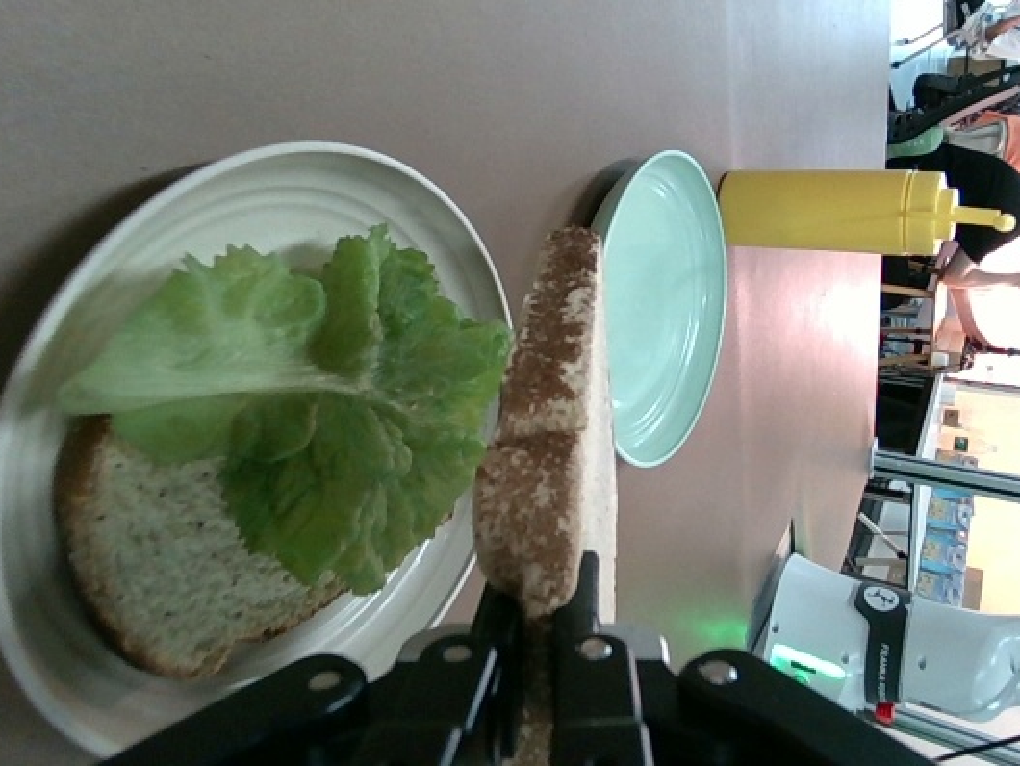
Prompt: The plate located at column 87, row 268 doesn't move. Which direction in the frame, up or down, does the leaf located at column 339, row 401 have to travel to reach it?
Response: up

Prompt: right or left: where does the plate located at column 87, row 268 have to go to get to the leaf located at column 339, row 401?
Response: right

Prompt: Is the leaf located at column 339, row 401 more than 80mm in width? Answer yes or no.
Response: yes

